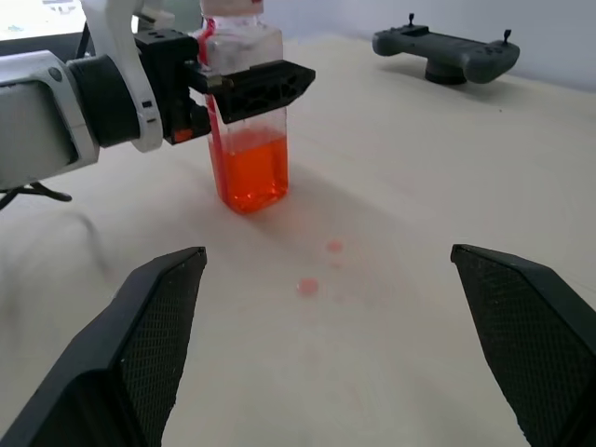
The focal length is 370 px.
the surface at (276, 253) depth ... 10.3 in.
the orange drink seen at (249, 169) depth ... 11.1 in.
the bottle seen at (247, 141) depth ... 10.5 in.
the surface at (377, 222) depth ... 11.3 in.
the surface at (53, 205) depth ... 12.4 in.
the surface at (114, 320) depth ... 2.5 in.
